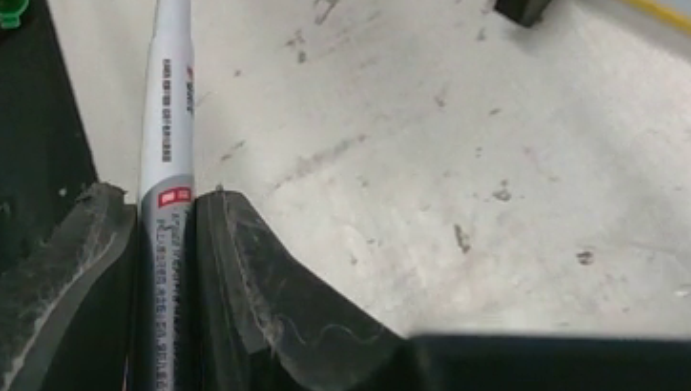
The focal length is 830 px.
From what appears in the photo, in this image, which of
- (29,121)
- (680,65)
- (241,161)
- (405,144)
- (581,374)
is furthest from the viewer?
(29,121)

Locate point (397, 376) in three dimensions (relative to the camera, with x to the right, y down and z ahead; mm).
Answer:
(2, 7, 36)

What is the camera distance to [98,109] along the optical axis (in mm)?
429

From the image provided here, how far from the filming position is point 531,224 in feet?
1.098

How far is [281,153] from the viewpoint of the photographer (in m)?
0.381

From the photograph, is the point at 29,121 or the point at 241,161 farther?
the point at 29,121

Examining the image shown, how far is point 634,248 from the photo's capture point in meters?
0.320

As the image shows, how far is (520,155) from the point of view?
0.340m

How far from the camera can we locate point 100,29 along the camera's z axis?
1.437ft

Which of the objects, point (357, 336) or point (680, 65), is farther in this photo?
point (680, 65)

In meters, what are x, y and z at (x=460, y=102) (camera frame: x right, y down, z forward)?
(0.045, -0.039, 0.352)

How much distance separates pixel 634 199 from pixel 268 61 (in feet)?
0.546

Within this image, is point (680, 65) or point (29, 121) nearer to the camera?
point (680, 65)

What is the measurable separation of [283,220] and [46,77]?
17.6 centimetres

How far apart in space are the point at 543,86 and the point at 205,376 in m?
0.264

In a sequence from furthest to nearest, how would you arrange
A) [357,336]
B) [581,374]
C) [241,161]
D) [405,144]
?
[241,161]
[405,144]
[357,336]
[581,374]

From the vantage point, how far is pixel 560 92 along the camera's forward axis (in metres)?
0.337

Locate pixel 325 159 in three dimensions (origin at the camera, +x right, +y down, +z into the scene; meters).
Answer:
(-0.010, -0.016, 0.372)

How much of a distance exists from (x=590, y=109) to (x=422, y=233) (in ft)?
0.260

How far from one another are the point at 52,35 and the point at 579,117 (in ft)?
0.938

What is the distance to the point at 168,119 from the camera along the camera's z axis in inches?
6.08

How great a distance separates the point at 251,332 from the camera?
83mm

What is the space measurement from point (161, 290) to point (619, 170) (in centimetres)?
24.0
